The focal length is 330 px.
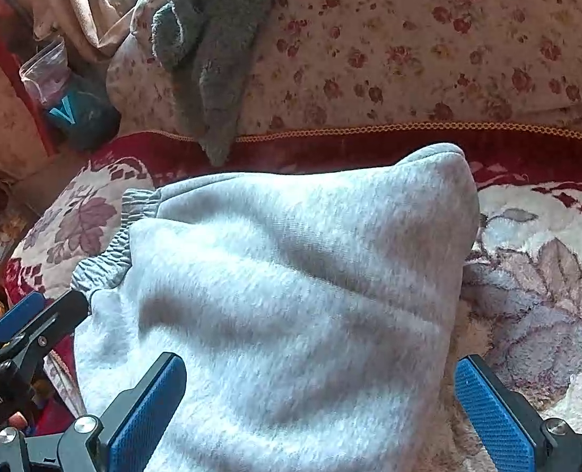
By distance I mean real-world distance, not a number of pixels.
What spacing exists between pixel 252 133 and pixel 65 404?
57.1 cm

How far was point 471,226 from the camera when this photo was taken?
163mm

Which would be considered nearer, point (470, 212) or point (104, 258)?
point (470, 212)

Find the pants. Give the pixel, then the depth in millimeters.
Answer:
(283, 320), 139 millimeters

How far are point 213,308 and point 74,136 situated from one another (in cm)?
111.3

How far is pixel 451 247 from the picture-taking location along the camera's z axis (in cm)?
15.1

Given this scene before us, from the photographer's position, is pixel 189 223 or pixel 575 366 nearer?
pixel 575 366

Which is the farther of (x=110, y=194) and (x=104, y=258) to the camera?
(x=110, y=194)

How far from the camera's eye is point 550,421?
0.176 ft

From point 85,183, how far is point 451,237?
774 millimetres

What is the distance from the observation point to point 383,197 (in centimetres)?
14.7

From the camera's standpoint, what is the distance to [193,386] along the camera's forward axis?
0.472 ft

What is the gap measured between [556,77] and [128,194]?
474 mm

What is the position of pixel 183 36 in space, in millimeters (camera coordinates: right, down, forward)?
(-202, -366, 494)

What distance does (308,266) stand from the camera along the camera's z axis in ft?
0.48

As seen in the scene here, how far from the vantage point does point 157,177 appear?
2.075 feet

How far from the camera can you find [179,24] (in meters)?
0.48

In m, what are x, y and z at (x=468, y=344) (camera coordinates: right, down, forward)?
(0.107, 0.065, 0.169)
